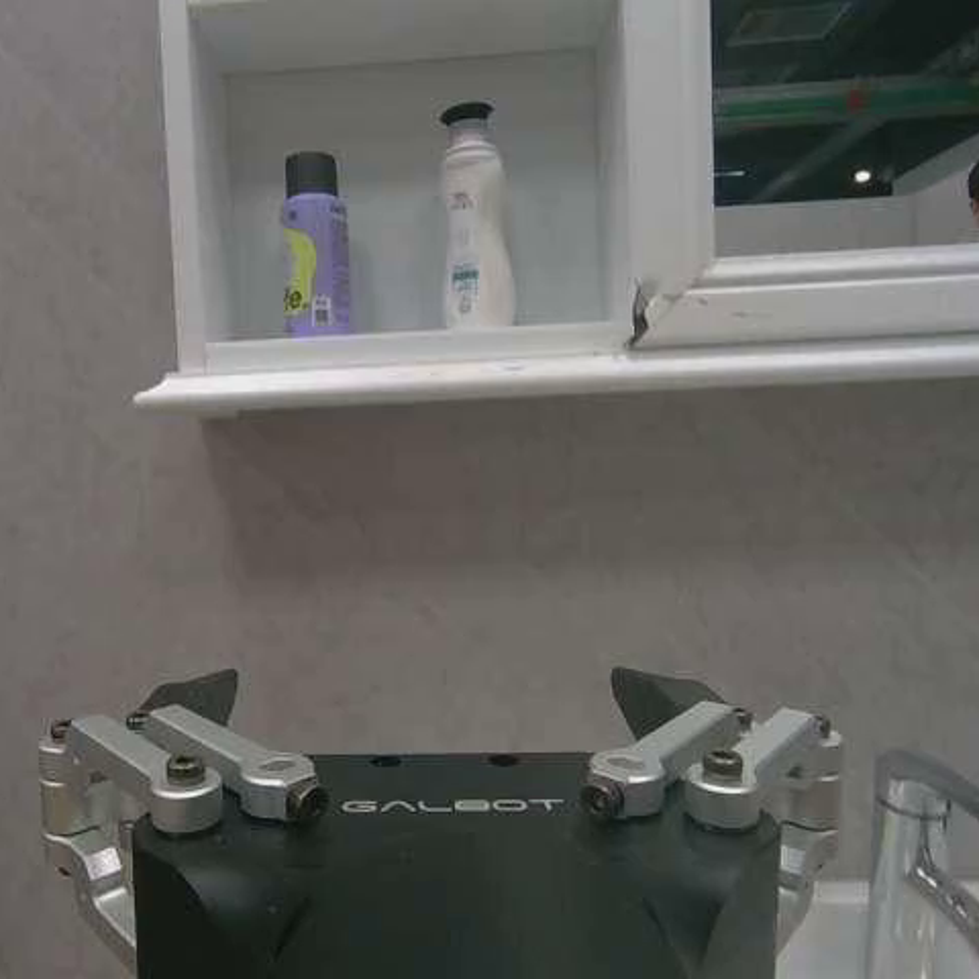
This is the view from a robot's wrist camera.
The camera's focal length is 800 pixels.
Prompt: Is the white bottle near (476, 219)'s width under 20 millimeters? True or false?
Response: False

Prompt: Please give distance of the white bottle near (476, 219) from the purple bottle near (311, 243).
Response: Around 106 millimeters.

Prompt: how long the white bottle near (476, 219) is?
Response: Somewhere around 145 millimeters.

